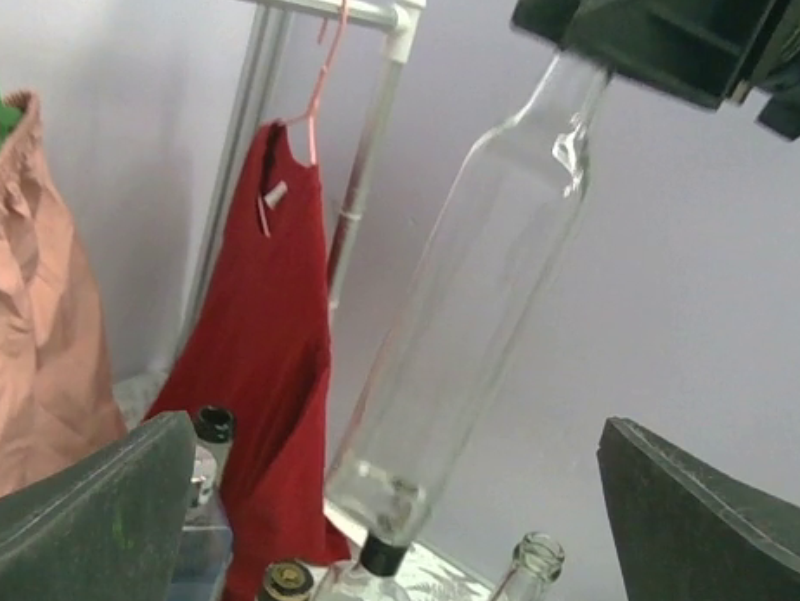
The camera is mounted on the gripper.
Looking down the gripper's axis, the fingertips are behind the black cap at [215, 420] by 0.196 metres.
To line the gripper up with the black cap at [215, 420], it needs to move 0.128 metres left.
